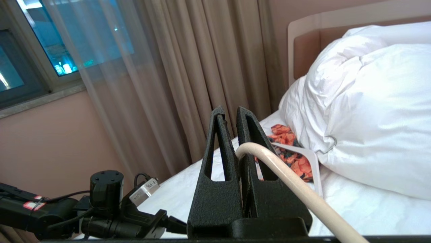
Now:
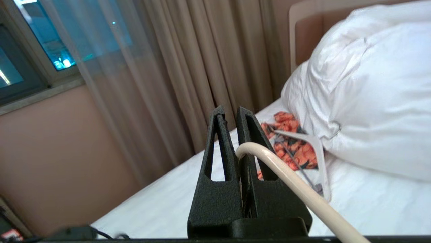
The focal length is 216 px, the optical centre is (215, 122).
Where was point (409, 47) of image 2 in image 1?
[402, 67]
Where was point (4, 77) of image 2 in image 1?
[4, 80]
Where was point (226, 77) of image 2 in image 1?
[225, 88]
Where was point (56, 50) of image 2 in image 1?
[57, 54]
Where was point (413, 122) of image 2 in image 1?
[405, 139]
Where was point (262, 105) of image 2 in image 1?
[260, 117]
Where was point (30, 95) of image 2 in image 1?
[30, 99]
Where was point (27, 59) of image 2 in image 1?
[30, 63]
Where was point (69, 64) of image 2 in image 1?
[71, 69]
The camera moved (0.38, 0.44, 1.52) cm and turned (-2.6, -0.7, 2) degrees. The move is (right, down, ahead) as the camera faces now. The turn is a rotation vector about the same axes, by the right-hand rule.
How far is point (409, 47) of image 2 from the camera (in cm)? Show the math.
Match in image 1: (402, 67)
Lens distortion: too large to triangulate
Estimated depth ≈ 72.9 cm
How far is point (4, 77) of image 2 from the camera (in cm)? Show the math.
Match in image 1: (4, 80)
Lens distortion: small
Corrected for the turn = (4, 80) rotated by (2.6, 0.7, -2) degrees = (6, 78)
Disparity in x = 6 - 4 = 2 px, too small to triangulate
Estimated depth ≈ 122.2 cm
